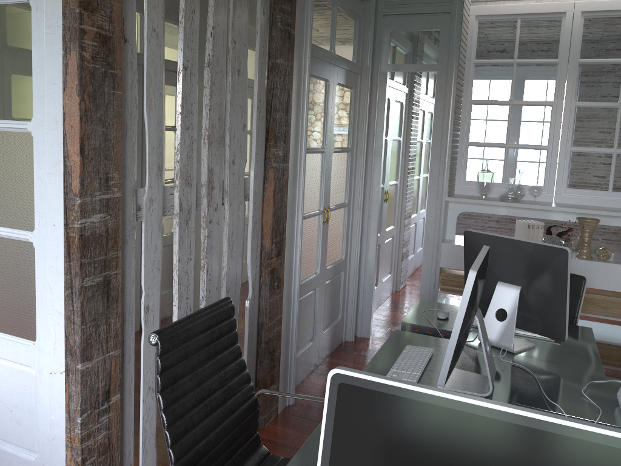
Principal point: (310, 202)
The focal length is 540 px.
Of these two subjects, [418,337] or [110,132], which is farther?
[418,337]

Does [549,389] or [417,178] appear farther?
[417,178]

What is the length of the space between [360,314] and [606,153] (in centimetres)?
220

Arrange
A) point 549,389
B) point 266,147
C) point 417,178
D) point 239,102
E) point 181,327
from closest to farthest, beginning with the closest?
point 181,327 < point 549,389 < point 239,102 < point 266,147 < point 417,178

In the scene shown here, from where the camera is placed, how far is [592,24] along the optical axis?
3863 mm

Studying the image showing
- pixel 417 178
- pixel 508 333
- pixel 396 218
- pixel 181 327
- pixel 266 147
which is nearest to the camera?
pixel 181 327

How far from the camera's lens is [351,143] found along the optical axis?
401 centimetres

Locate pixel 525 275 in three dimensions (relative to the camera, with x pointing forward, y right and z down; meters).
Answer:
(2.30, 0.92, 0.31)

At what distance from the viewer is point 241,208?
2596mm

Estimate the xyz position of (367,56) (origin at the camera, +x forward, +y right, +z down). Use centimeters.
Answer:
(402, 42, -109)

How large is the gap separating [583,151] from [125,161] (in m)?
3.39

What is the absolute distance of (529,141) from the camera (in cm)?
410

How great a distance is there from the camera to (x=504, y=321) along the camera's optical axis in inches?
91.7

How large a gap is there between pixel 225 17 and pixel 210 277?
114cm

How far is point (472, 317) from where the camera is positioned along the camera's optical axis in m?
1.84

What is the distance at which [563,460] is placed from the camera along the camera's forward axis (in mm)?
793

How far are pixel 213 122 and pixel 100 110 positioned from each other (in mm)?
687

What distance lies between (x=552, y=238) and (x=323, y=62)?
210 centimetres

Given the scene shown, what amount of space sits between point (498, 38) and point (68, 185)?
352cm

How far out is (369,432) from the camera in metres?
0.91

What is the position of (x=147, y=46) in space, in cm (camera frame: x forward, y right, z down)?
(189, -57, -55)

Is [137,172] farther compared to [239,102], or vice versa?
[137,172]

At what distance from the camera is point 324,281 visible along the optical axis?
148 inches
